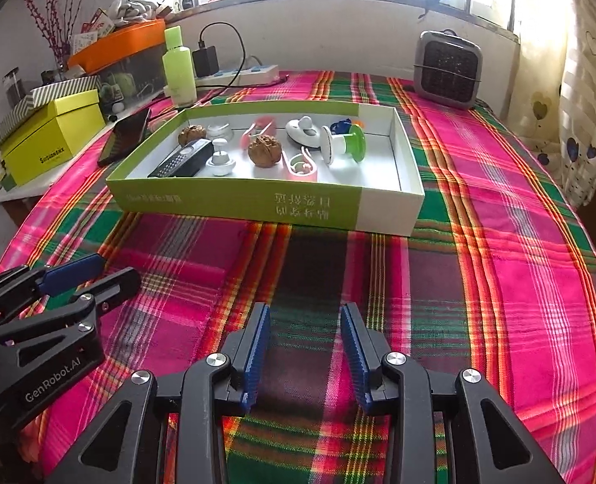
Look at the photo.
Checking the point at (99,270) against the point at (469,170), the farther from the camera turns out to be the point at (469,170).
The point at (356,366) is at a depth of 8 cm.
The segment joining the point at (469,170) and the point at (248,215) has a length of 22 cm.
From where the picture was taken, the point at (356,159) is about 21 cm away.
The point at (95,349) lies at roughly 7 cm from the camera.
